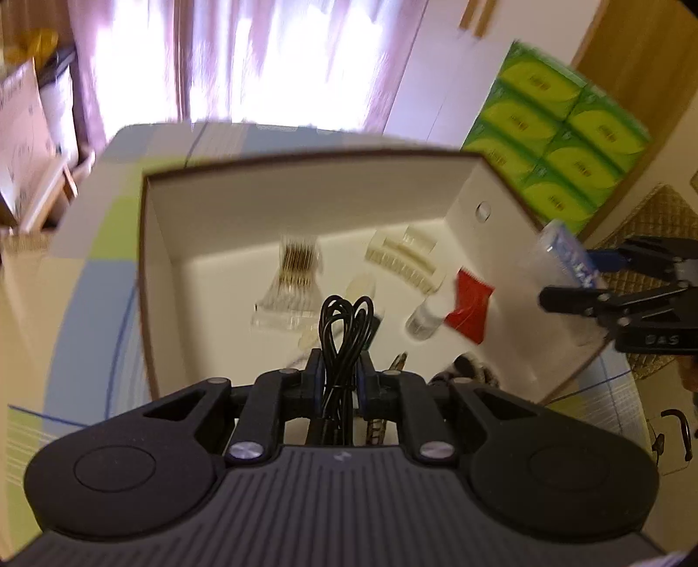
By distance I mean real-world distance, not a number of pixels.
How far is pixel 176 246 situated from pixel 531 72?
543 mm

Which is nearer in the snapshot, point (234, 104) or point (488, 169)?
point (488, 169)

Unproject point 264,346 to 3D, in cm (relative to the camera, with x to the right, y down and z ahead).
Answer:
(-6.8, 5.9, 27.1)

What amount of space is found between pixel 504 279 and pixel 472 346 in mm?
89

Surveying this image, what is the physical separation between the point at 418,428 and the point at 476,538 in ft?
0.110

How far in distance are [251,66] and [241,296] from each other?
1.191 meters

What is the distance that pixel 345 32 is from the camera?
1.003m

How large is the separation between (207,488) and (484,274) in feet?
1.242

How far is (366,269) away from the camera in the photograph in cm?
34.3

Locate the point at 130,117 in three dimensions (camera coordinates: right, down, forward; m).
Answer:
(-0.923, -0.698, 1.059)

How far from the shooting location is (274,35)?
38.50 inches

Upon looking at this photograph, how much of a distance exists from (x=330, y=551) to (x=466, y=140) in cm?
60.3

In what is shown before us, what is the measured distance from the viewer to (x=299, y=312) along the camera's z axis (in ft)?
0.922

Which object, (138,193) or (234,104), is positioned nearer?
(138,193)

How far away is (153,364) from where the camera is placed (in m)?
0.139

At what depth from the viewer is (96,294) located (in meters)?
0.252

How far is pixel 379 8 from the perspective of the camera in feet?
3.001

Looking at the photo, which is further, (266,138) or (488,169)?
(266,138)

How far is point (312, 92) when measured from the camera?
1.220 meters

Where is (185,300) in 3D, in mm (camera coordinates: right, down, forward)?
(-145, 21, 274)

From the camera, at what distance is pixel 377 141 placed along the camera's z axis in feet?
1.654

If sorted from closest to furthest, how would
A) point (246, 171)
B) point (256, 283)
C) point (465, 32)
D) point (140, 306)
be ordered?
1. point (140, 306)
2. point (246, 171)
3. point (256, 283)
4. point (465, 32)

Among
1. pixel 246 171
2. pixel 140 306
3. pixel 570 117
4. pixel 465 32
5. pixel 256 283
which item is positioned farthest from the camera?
pixel 465 32
